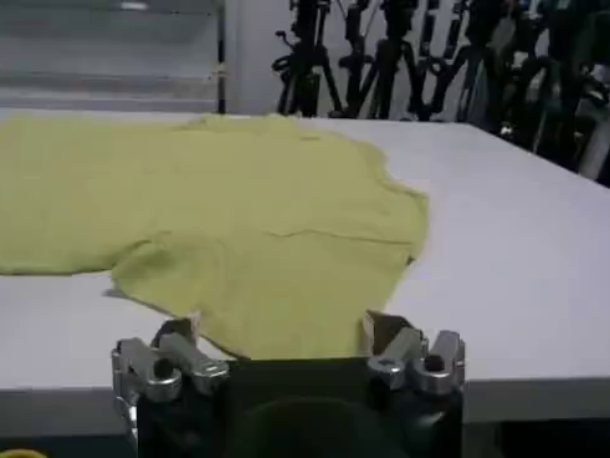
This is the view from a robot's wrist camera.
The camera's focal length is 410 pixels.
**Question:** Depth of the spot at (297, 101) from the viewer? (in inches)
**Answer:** It's 47.3 inches away.

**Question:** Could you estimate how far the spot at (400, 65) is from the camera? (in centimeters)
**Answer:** The spot at (400, 65) sits about 134.9 centimeters away.

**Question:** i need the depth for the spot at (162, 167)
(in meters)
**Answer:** Approximately 0.441 meters.

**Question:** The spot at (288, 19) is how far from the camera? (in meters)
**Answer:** Estimated at 1.533 meters.

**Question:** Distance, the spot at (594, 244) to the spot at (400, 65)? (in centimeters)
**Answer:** approx 113.1 centimeters

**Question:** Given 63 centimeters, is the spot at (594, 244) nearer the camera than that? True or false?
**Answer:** true

